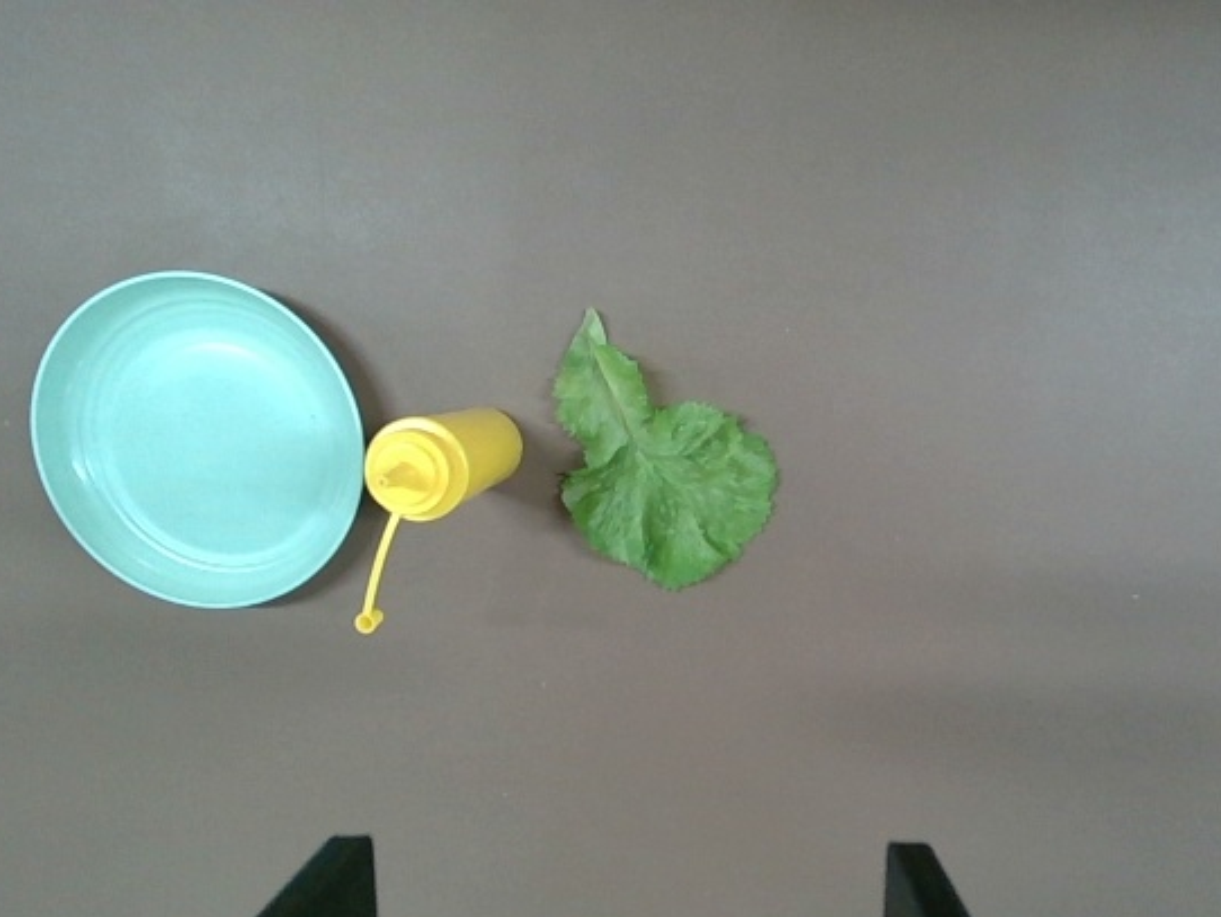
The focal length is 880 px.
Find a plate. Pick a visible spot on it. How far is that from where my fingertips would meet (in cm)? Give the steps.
Where the fingertips would meet: at (637, 861), depth ≈ 16.4 cm
Plate: at (197, 426), depth ≈ 52.8 cm
Ahead = object depth - fingertip depth = 52.8 - 16.4 = 36.4 cm
Right of the fingertips ≈ -29.3 cm
Down from the fingertips ≈ -13.1 cm
Total distance = √(ahead² + right² + down²) = √(36.4² + (-29.3)² + (-13.1)²) = 48.5 cm
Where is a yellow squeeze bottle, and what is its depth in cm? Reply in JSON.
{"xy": [426, 463], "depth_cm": 38.6}
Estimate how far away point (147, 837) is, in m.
0.59
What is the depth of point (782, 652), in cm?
55.7
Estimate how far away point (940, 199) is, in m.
0.50
